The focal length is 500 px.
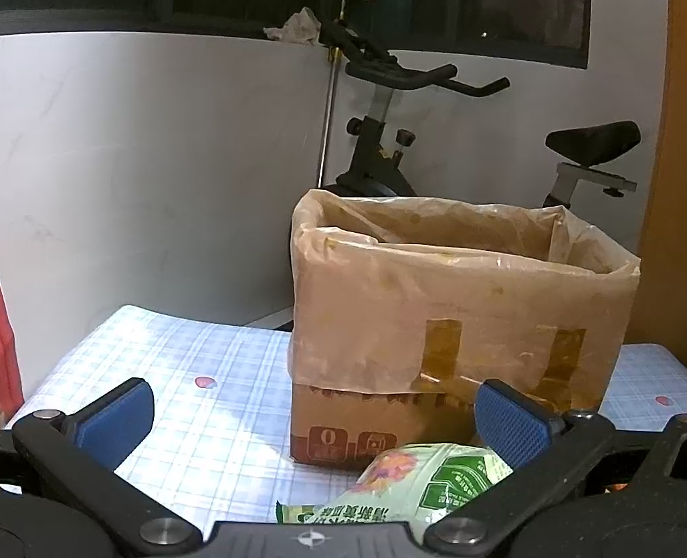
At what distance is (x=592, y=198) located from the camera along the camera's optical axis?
1.270 meters

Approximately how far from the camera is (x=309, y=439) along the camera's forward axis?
450 millimetres

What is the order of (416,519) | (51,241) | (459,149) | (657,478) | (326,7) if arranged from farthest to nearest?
(326,7) → (459,149) → (51,241) → (416,519) → (657,478)

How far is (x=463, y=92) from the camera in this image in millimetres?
1419

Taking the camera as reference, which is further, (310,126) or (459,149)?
(310,126)

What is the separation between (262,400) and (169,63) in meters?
1.070

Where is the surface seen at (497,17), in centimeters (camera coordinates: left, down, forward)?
(-51.3, -84.4, 141.2)

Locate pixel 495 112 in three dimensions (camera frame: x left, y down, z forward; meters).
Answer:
(-0.467, -0.501, 1.414)

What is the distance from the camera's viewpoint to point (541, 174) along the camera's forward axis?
137.7 centimetres

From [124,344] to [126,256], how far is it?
739 mm

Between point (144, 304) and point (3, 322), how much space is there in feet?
2.132

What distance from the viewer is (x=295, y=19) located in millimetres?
1598

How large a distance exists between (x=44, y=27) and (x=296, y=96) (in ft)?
2.940

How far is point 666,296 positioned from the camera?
73.4cm

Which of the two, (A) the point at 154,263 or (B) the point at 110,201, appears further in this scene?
(A) the point at 154,263

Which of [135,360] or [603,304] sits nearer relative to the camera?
[603,304]

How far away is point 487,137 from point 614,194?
527mm

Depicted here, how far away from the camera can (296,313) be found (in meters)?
0.405

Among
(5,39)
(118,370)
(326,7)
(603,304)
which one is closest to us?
(603,304)

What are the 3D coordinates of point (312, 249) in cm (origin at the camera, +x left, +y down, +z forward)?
(2.4, -2.2, 38.6)

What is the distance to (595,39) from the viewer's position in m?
1.166

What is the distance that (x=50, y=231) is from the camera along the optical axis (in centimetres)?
108.9

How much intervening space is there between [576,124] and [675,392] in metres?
0.927
